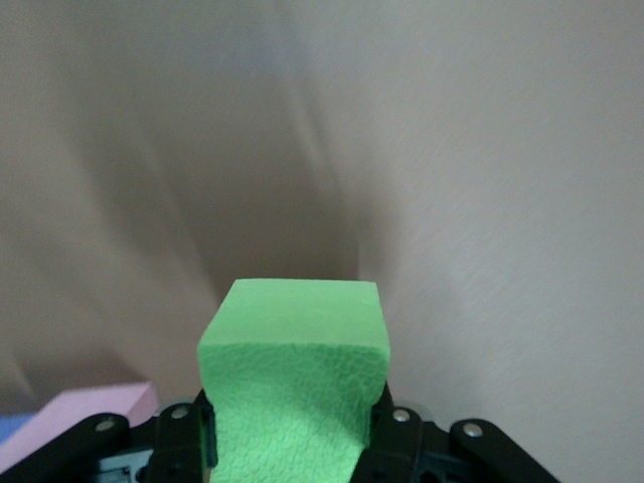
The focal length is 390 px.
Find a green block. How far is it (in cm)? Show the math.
Location: (294, 351)
Edge pixels: (202, 380), (384, 380)
Apparent size = 384 − 202 = 182 px
True size ≈ 5.4 cm
Distance from the camera = focal length × true size ÷ apparent size = 390 × 5.4 ÷ 182 = 11.6 cm
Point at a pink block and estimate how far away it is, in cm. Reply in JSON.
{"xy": [135, 401], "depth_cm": 21.1}
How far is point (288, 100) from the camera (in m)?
0.174
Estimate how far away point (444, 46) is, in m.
0.163
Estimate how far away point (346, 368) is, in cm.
11.6
